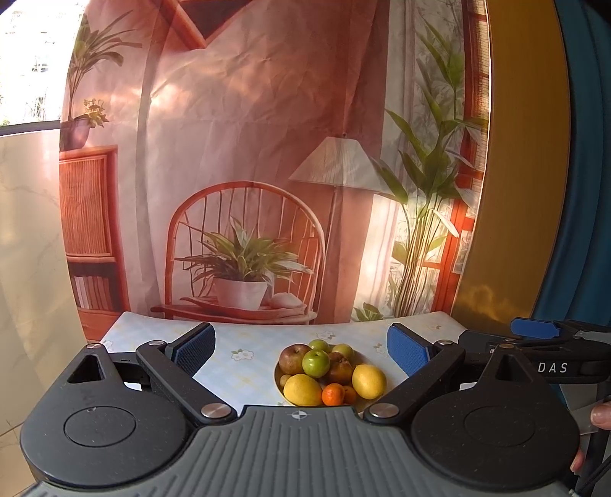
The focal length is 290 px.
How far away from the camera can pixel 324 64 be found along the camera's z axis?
565mm

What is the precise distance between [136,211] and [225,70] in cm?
39.7

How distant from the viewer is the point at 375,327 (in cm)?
68.3

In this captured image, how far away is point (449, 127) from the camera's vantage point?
674mm

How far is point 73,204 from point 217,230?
41.1cm

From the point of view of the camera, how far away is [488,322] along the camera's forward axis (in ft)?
2.74

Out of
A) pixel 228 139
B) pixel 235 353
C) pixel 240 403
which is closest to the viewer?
pixel 240 403

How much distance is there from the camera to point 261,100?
0.57 m

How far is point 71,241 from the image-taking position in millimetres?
589

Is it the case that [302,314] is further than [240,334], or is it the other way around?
[302,314]

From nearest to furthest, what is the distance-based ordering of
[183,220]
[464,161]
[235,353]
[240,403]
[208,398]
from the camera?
[208,398] → [240,403] → [235,353] → [183,220] → [464,161]

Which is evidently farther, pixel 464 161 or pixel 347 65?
pixel 464 161

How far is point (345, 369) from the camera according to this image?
0.45 meters

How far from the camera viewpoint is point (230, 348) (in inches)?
21.75

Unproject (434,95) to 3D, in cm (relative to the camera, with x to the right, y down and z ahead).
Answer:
(37.5, -45.2, 63.4)

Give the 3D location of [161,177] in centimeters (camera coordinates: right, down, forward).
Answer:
(-32.2, -18.9, 59.5)

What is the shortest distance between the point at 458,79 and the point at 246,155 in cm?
65.9

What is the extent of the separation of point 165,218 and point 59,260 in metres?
0.50

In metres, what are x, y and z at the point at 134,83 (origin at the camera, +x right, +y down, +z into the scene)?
(-0.389, -0.413, 0.496)

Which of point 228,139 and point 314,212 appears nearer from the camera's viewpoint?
point 228,139

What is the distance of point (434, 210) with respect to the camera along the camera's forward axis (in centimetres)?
75.6

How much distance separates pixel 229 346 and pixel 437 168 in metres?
0.71

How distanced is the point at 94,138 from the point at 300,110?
50.8 cm
